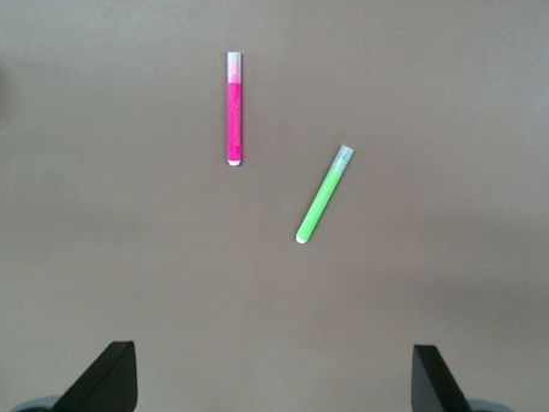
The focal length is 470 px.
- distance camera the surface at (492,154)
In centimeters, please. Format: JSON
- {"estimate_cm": 54.2}
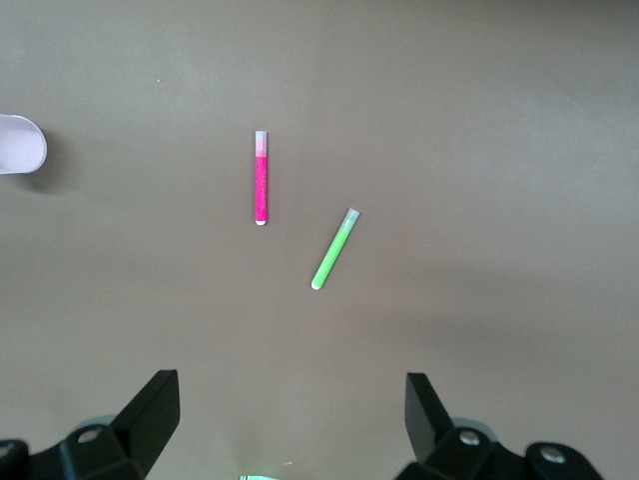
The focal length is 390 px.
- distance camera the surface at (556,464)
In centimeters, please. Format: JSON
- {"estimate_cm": 9.2}
